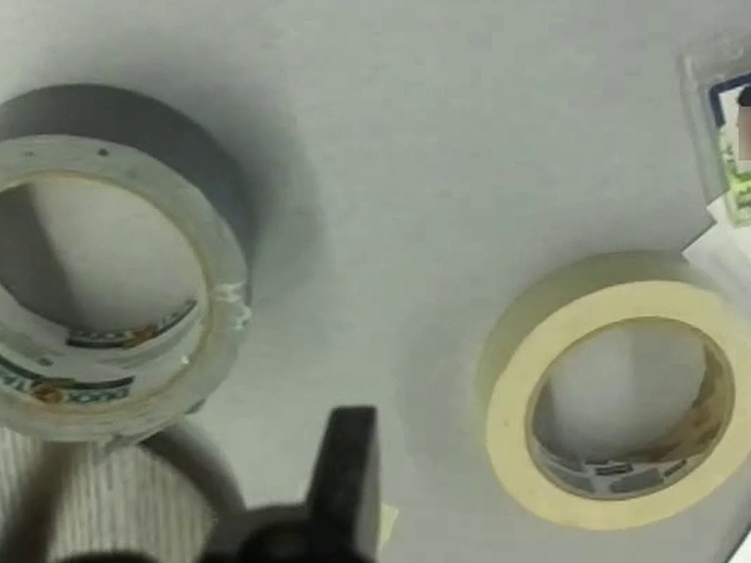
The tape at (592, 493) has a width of 10.8 centimetres.
